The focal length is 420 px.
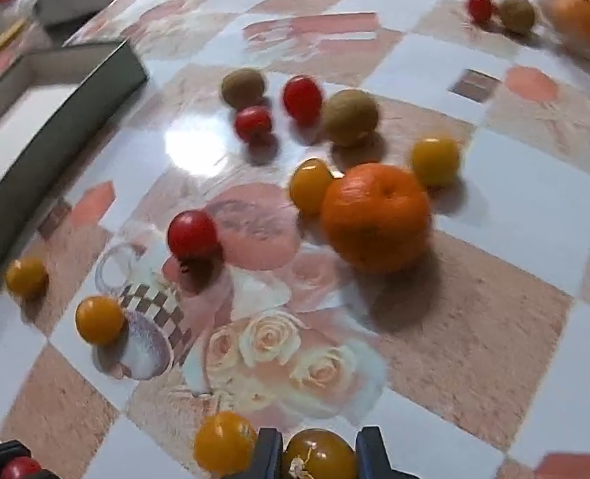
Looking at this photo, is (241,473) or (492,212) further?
(492,212)

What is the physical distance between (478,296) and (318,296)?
0.059m

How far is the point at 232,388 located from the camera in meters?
0.144

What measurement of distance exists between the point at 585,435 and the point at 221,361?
13.4 centimetres

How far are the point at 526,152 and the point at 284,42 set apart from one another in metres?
0.164

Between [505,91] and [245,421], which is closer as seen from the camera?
[245,421]

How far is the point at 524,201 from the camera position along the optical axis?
154 mm

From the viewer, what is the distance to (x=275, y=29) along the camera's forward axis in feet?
0.878

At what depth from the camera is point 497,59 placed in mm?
205

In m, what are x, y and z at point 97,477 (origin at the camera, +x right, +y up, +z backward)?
(-0.083, -0.092, -0.138)

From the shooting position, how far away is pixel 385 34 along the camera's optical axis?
0.773ft

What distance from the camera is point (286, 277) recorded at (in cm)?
16.2

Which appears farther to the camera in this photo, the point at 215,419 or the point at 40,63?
the point at 40,63

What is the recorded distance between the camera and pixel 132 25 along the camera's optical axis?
353mm

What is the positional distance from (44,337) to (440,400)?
18.6cm

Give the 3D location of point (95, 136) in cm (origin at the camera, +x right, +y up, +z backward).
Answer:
(-13.4, 7.6, -25.9)

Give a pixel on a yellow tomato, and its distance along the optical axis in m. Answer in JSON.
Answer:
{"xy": [320, 466], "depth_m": 0.096}

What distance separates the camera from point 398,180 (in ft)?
0.448
